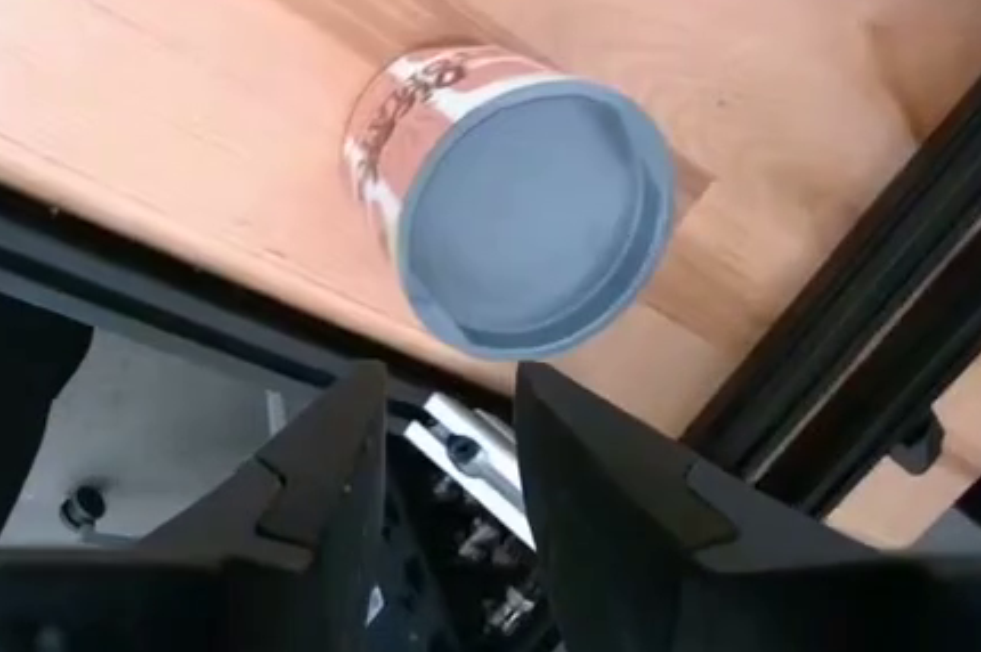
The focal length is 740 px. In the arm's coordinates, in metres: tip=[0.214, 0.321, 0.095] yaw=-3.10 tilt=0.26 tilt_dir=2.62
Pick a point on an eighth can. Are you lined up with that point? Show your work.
Eighth can: at (516, 204)
Going straight down, the gripper lands at: (388, 243)
Offset right in the image ~ 0.026 m
Offset up in the image ~ 0.007 m
Image right, in the arm's axes = (cos(yaw), sin(yaw)) = (cos(-3.10), sin(-3.10)) = (-0.999, -0.042)
Image up, in the arm's axes = (-sin(yaw), cos(yaw)) = (0.042, -0.999)
Move = offset right * image right + offset up * image up = 0.026 * (-0.999, -0.042) + 0.007 * (0.042, -0.999) = (-0.026, -0.008) m
Goal = tip + move = (0.214, 0.321) + (-0.026, -0.008) = (0.188, 0.313) m
Length of the move = sqrt((-0.026)**2 + (-0.008)**2) = 0.027 m
Lined up (within 0.02 m)? 0.027 >= 0.02, so no
